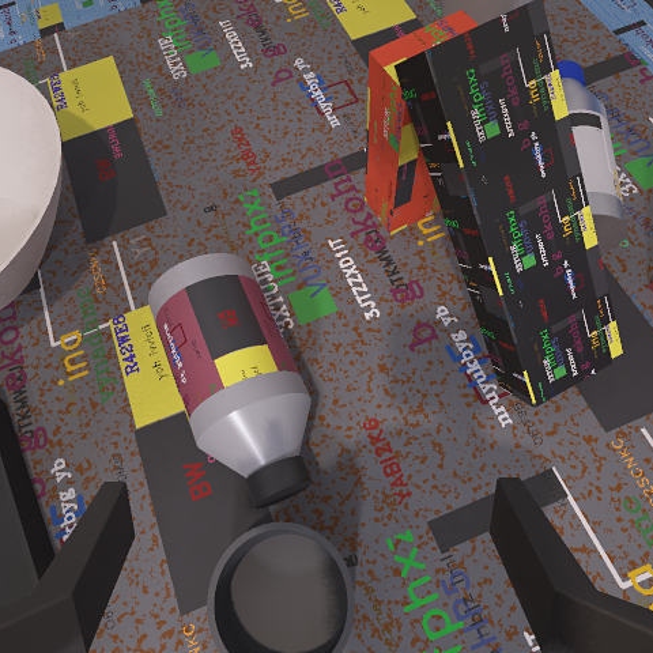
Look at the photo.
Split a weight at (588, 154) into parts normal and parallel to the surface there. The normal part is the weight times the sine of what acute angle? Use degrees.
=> 90°
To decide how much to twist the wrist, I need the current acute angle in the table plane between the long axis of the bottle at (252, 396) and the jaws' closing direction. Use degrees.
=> 67°
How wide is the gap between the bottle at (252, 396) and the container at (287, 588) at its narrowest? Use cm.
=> 0.9cm
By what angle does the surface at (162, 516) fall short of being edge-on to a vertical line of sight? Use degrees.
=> 90°
